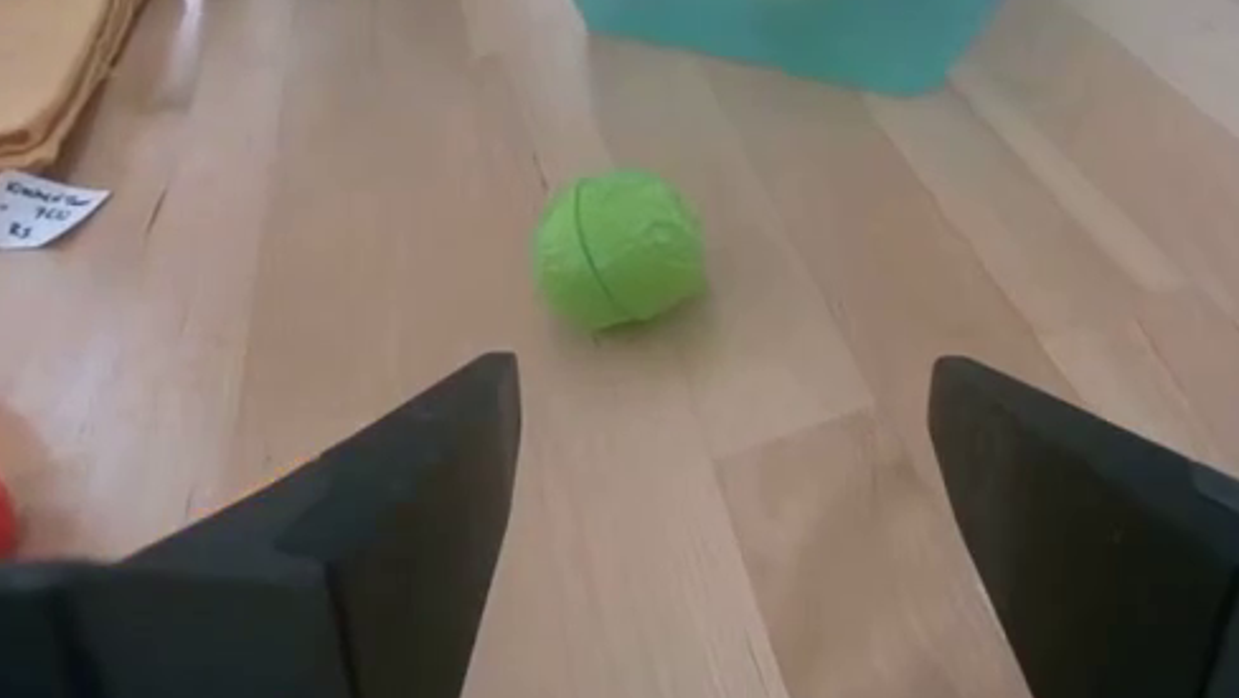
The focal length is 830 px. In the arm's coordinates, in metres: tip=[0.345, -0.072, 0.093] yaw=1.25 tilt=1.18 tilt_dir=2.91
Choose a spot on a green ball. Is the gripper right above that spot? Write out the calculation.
Green ball: pixel (618, 250)
Going straight down, the gripper lands at: (805, 680)
Error right in the image ≈ -0.037 m
Error up in the image ≈ 0.108 m
Image right, in the arm's axes = (cos(yaw), sin(yaw)) = (cos(1.25), sin(1.25)) = (0.315, 0.949)
Image up, in the arm's axes = (-sin(yaw), cos(yaw)) = (-0.949, 0.315)
Move = error right × image right + error up × image up = -0.037 × (0.315, 0.949) + 0.108 × (-0.949, 0.315) = (-0.114, -0.001) m
New position = tip + move = (0.345, -0.072) + (-0.114, -0.001) = (0.231, -0.073) m
Length of the move = √((-0.114)² + (-0.001)²) = 0.114 m
Lined up (within 0.02 m)? 0.114 ≥ 0.02, so no
